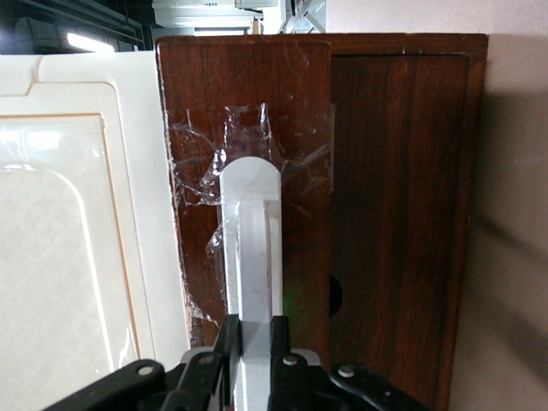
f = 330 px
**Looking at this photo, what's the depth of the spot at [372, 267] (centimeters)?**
24.2 centimeters.

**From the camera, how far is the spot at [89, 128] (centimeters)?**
21.5 centimeters.

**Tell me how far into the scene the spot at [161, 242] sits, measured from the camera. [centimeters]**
23.6 centimeters.

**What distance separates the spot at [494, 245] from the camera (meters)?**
0.216 meters.

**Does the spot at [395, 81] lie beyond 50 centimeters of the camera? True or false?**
False.

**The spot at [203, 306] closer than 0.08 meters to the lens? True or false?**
False.

